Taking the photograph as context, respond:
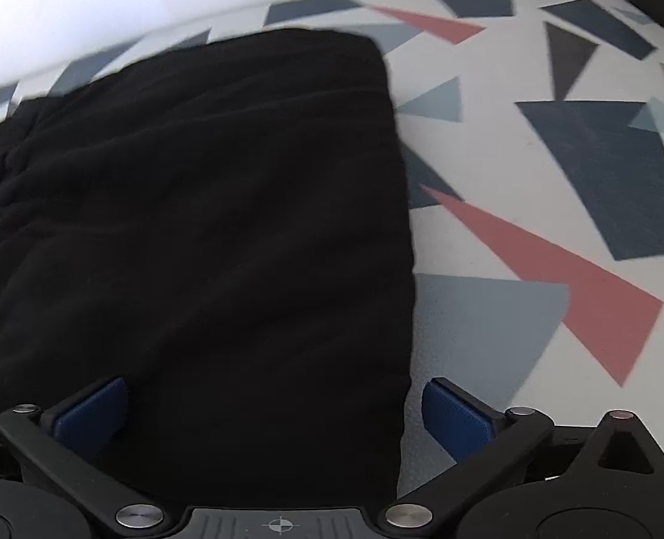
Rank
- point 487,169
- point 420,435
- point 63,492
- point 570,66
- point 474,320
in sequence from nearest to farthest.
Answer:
point 63,492, point 420,435, point 474,320, point 487,169, point 570,66

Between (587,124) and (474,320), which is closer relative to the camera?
(474,320)

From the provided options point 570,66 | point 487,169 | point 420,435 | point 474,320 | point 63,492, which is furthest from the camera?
point 570,66

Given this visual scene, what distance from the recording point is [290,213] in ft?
0.506

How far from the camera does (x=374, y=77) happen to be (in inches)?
8.86

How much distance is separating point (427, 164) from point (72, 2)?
1.408 ft

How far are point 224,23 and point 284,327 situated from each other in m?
0.384

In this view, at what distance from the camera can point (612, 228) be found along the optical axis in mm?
186

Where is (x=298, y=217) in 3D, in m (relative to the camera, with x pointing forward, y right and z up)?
(0.154, -0.011, 0.018)

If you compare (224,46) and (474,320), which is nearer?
(474,320)

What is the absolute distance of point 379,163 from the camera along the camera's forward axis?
0.607 ft

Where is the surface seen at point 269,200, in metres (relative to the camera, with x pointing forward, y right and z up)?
(0.158, -0.022, 0.024)

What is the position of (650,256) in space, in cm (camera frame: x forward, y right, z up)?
(17.2, 15.1, 0.5)

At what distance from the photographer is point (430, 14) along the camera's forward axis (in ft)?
1.126

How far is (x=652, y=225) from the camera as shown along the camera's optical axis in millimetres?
183

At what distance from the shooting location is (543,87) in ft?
0.852

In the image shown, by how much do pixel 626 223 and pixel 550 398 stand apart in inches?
4.03

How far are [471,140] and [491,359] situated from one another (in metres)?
0.130

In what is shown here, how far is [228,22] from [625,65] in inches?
14.47

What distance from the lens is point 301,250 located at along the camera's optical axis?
5.70 inches

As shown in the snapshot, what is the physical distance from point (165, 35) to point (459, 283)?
407 mm

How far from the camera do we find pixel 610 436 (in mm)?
72

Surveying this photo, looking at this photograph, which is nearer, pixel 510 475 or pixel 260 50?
pixel 510 475
